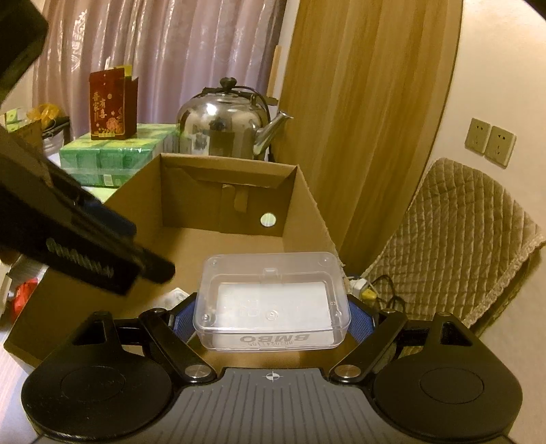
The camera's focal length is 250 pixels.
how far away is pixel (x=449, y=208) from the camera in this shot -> ~52.2 centimetres.
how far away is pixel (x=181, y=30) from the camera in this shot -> ~102.8 centimetres.
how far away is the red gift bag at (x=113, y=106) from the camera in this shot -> ~42.6 centimetres.
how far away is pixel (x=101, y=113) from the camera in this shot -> ~42.9 centimetres.
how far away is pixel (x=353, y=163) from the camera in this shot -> ~69.6 centimetres.
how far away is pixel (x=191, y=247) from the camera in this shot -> ~37.2 centimetres.
